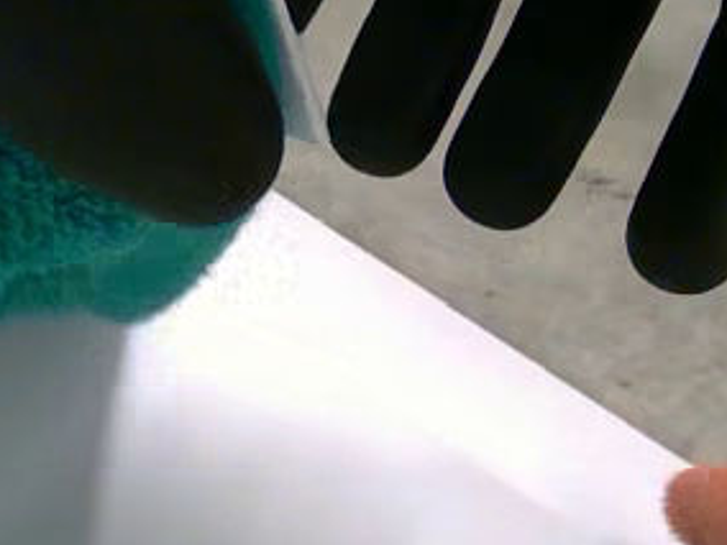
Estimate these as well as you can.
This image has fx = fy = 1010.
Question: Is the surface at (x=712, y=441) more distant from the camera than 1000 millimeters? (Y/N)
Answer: N

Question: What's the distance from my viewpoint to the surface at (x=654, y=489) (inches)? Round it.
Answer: 20

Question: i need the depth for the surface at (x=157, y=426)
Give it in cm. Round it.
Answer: 31

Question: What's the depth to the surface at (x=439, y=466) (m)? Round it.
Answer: 0.40

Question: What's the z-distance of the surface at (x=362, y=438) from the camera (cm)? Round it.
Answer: 38

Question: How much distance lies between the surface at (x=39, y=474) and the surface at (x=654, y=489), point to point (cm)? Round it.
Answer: 35

